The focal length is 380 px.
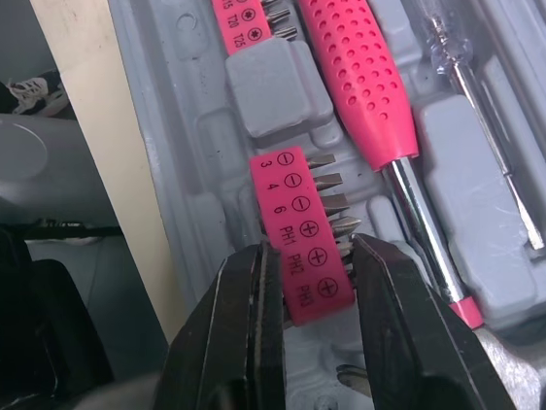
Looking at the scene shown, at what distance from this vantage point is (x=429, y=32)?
0.409 feet

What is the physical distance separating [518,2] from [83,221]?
343 mm

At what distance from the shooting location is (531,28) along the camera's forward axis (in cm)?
11.1

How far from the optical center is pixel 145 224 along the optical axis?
0.457ft

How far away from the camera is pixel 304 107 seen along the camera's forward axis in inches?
4.74

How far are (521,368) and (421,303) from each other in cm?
5.8

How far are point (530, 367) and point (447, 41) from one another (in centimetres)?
10.1

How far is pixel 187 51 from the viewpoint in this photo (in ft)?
0.467

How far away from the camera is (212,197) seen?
0.121 meters

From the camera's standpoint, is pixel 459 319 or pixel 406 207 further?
pixel 406 207

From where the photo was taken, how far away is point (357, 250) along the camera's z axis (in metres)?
0.094

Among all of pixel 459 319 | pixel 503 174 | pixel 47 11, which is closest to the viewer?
pixel 459 319

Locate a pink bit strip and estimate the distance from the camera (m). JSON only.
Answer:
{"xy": [301, 222], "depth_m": 0.099}

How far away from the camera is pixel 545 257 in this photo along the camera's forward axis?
0.348ft

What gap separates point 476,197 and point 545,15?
0.061 metres

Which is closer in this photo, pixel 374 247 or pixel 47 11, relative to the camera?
pixel 374 247

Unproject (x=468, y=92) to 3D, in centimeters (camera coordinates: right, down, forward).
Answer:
(6.1, -3.5, 11.7)

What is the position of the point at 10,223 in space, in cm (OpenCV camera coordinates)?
(-19.6, 1.4, 28.9)
